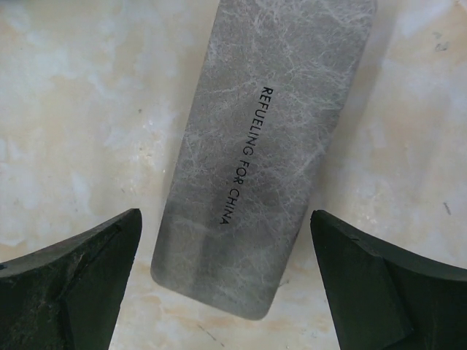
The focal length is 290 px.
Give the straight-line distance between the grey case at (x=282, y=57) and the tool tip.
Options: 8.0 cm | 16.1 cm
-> 8.0 cm
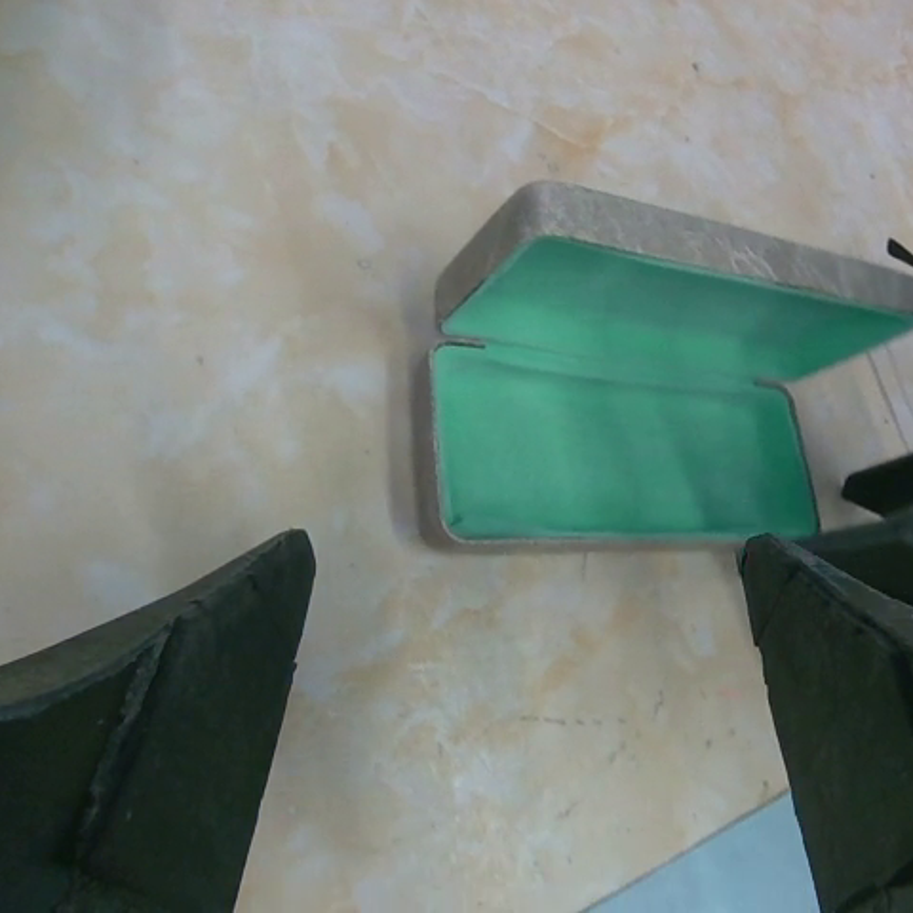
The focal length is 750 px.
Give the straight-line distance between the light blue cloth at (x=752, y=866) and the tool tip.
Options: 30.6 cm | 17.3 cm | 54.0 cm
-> 17.3 cm
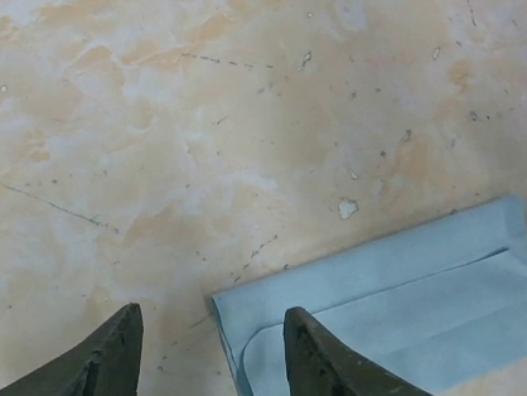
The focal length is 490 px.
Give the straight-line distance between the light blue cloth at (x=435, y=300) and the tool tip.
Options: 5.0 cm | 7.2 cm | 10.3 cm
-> 10.3 cm
